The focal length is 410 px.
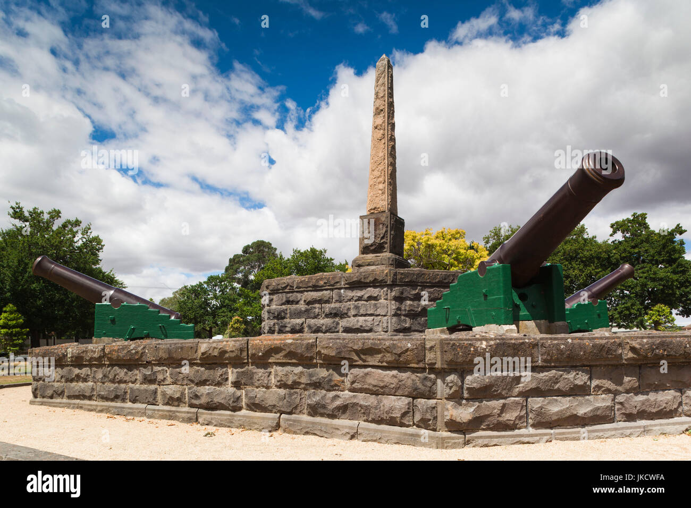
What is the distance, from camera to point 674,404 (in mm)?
4090

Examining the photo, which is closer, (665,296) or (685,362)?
(685,362)

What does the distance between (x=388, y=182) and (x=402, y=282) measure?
2237mm

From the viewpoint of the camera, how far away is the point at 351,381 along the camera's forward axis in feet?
13.5

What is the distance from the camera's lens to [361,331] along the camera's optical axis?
287 inches

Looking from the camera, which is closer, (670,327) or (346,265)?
(670,327)

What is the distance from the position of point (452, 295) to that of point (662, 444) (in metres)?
2.58

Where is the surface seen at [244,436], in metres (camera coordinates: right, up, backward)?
(-1.04, -1.88, -4.27)

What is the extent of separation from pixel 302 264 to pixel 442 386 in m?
25.3

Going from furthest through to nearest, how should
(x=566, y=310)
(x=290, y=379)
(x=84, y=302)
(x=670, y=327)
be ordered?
(x=84, y=302) → (x=670, y=327) → (x=566, y=310) → (x=290, y=379)

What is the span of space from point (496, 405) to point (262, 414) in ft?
7.93

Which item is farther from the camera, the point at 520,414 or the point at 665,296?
the point at 665,296

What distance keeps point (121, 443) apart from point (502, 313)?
167 inches

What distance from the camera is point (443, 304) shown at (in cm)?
565

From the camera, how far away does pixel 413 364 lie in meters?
3.75

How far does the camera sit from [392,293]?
705cm

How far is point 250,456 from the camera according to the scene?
141 inches

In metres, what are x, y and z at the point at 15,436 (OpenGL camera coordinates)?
(-3.72, -2.06, -4.66)

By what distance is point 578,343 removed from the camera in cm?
384

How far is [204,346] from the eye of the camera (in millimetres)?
4910

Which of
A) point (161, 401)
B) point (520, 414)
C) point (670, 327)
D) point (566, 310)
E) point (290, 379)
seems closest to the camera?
point (520, 414)

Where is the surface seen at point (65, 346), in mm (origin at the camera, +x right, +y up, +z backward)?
(-4423, -1455, -6527)
